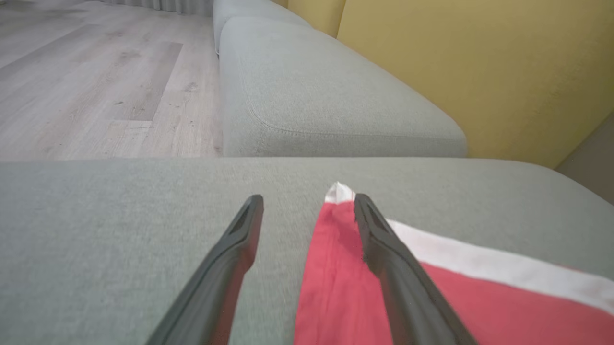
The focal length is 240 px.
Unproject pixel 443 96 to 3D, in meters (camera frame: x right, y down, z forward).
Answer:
(0.405, -0.258, 0.684)

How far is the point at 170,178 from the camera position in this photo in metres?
0.203

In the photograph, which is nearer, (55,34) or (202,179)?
(202,179)

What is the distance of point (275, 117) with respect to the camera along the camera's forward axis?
1.355 feet

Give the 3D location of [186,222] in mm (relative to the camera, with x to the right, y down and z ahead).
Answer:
(-85, 28, 164)

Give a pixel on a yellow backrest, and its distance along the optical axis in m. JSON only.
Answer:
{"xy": [479, 72], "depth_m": 0.588}

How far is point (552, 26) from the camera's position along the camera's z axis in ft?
1.477

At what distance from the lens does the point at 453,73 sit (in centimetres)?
65.4

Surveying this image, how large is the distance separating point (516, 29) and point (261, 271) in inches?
29.27

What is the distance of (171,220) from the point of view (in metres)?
0.164

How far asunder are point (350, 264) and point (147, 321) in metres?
0.117

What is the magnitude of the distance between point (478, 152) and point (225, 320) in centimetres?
72.1

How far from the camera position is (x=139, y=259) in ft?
0.448

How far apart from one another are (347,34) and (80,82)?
4.234ft

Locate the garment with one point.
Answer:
(479, 306)

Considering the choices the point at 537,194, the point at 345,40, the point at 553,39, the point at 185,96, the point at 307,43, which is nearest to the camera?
the point at 537,194

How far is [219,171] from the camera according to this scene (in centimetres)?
22.5

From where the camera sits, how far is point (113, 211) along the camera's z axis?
0.161 m

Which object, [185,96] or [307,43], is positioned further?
[185,96]
